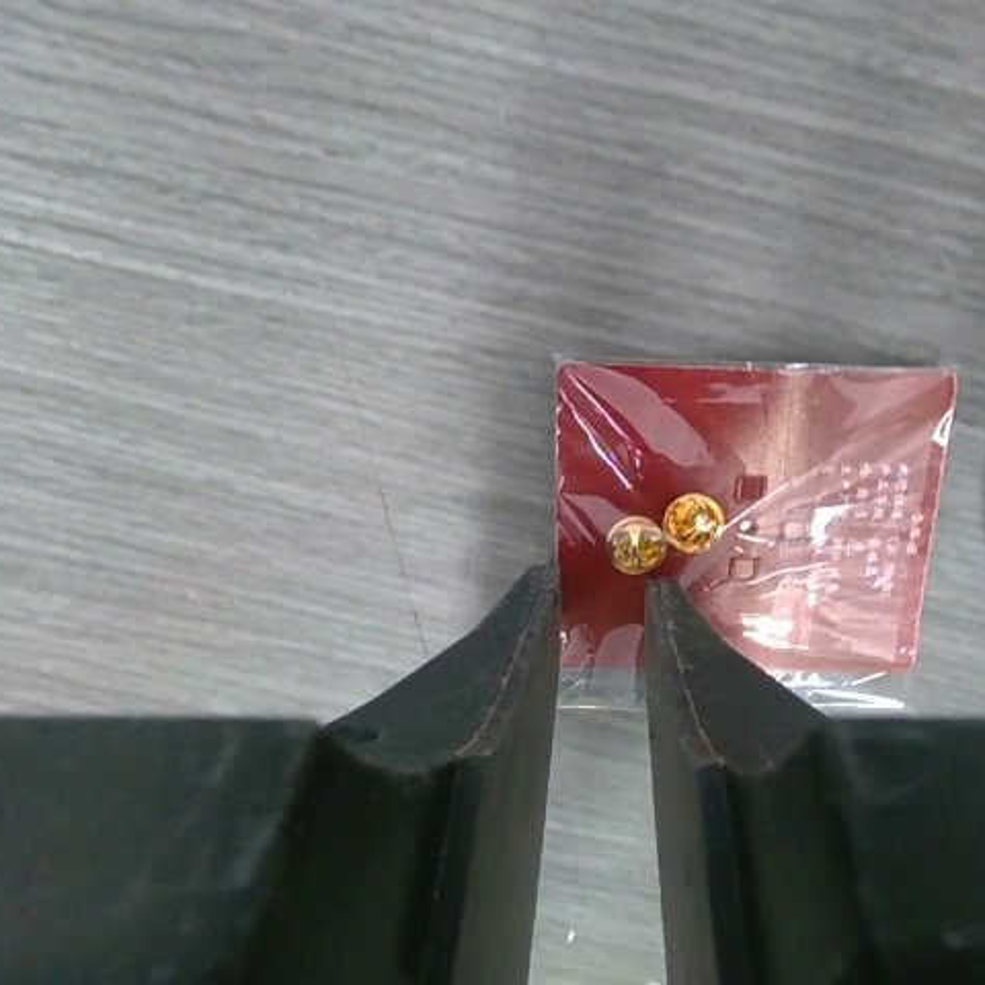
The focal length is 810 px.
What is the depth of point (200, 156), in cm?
13.7
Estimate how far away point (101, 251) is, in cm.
14.0
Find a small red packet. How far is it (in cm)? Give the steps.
Location: (819, 460)
Opposite edges: (556, 516), (932, 523)
Size in pixels = sqrt((932 - 556)^2 + (523 - 516)^2) = 376 px
True size ≈ 6.8 cm
Depth = focal length * true size / size in pixels = 810 * 6.8 / 376 = 14.6 cm
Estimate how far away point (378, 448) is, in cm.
14.7
